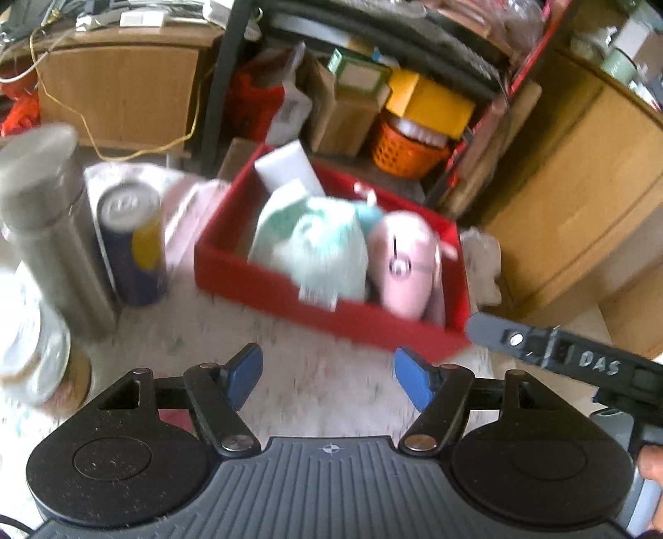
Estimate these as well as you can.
<question>Do you think point (528,296) or point (514,379) is closer to the camera?</question>
<answer>Point (514,379).</answer>
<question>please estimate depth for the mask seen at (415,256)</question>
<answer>No mask in view, so I can't say.</answer>
<question>Find a red box and give the pixel.</question>
<answer>(265,286)</answer>
<question>pink plush visible? Yes or no?</question>
<answer>Yes.</answer>
<question>What distance is the mint-and-white plush from the camera at?</question>
<answer>251 mm.</answer>
<question>Please tell me the depth of the white foam block as seen from the camera.</question>
<answer>334 mm.</answer>
